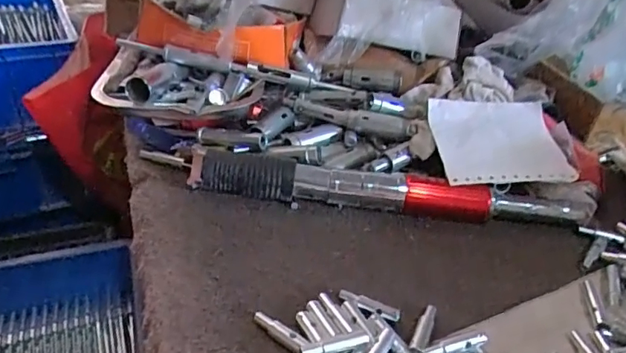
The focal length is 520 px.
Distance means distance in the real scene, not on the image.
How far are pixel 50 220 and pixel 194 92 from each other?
1.716 feet

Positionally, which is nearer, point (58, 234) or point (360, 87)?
point (360, 87)

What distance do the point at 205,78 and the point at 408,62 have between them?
257 mm

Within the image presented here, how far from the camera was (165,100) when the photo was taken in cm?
57.8

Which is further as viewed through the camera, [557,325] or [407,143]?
[407,143]

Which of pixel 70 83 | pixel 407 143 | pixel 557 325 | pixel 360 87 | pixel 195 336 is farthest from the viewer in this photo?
pixel 70 83

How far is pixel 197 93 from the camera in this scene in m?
0.582

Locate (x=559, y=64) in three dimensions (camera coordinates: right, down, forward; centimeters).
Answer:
(34.1, -15.5, 71.7)

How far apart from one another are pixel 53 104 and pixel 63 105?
1.2 cm

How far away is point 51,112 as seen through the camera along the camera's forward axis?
708 millimetres

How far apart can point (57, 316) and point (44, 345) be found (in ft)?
0.116

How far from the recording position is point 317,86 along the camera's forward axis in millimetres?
631

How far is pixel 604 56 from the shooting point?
652mm

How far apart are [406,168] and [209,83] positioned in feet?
0.771

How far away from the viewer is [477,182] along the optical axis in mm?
529

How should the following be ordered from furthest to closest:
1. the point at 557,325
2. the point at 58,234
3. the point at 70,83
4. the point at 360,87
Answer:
the point at 58,234 > the point at 70,83 > the point at 360,87 > the point at 557,325

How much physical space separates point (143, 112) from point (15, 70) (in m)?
0.388

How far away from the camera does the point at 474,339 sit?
15.28 inches

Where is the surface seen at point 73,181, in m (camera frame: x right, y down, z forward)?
(-0.429, 0.009, 0.926)

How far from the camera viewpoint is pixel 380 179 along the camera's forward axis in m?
0.533

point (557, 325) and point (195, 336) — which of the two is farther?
point (557, 325)

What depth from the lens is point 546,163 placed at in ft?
1.771

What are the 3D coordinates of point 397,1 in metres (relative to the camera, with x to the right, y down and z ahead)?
(0.095, -0.198, 0.586)
